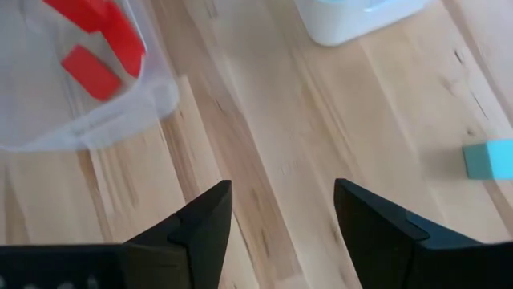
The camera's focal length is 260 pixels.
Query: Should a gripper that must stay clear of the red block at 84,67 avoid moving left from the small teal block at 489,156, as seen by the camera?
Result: yes
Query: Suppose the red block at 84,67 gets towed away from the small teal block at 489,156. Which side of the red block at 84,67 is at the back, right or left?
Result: right
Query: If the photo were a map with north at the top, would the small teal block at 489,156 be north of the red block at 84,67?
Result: no
